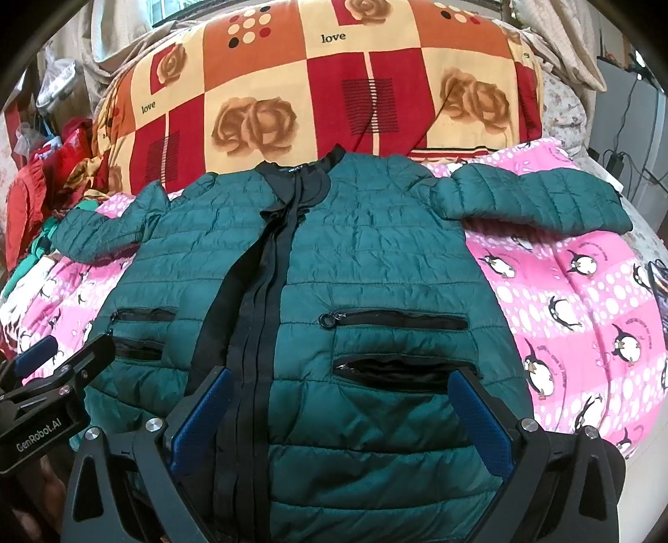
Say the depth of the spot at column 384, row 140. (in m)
That's 0.453 m.
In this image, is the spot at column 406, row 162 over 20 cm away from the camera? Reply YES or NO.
YES.
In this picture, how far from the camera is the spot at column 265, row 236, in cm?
Depth: 28.1 cm.
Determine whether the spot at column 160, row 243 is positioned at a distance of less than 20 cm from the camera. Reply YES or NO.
NO.
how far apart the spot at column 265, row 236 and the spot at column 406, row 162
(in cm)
The distance is about 29.2 cm.
